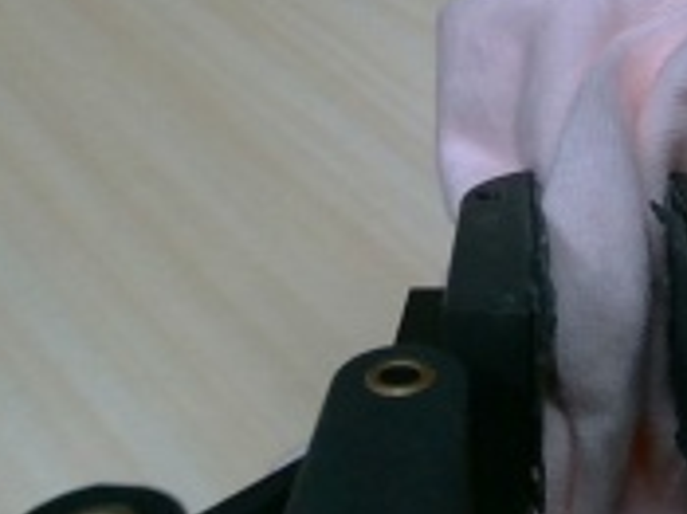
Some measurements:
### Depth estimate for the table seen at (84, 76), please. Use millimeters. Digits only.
293

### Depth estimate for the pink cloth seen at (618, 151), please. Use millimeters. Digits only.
96

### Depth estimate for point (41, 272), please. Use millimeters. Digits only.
262

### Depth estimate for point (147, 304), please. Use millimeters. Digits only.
248

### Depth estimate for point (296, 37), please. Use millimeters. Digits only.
277

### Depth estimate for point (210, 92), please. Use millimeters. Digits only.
276

